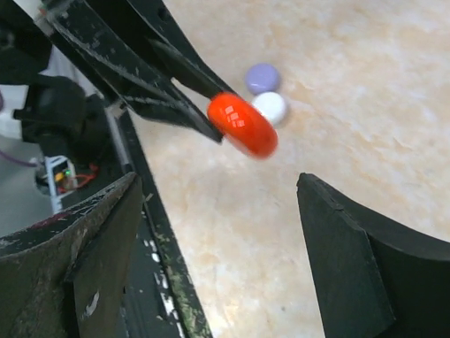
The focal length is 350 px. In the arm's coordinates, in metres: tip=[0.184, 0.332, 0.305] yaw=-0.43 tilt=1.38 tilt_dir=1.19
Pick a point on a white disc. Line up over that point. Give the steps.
White disc: pixel (270, 104)
Where the gripper would land: (280, 269)
Offset right in the image ≈ 0.004 m
Offset up in the image ≈ 0.207 m
Image right, in the arm's axes = (cos(yaw), sin(yaw)) = (cos(-0.43), sin(-0.43)) = (0.909, -0.417)
Image up, in the arm's axes = (-sin(yaw), cos(yaw)) = (0.417, 0.909)
Move = offset right × image right + offset up × image up = 0.004 × (0.909, -0.417) + 0.207 × (0.417, 0.909) = (0.090, 0.186) m
Target = tip + move = (0.184, 0.332) + (0.090, 0.186) = (0.274, 0.518) m
Length of the move = √(0.090² + 0.186²) = 0.207 m
Lined up to begin with (within 0.02 m)? 0.207 ≥ 0.02, so no
